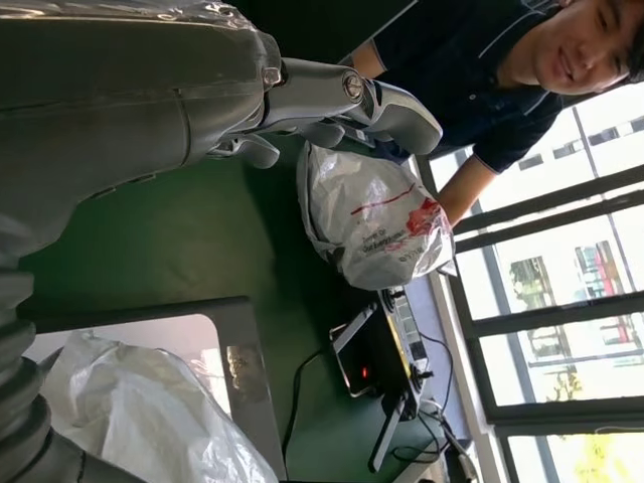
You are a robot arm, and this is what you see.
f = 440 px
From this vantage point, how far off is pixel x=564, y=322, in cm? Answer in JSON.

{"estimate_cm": 268.2}

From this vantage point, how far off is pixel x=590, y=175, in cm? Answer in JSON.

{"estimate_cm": 266.2}

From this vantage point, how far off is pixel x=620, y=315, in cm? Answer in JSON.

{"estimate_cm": 249.7}

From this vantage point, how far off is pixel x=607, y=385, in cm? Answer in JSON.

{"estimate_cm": 250.2}

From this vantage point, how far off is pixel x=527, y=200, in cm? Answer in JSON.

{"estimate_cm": 288.6}

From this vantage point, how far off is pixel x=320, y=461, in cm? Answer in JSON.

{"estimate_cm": 43.1}

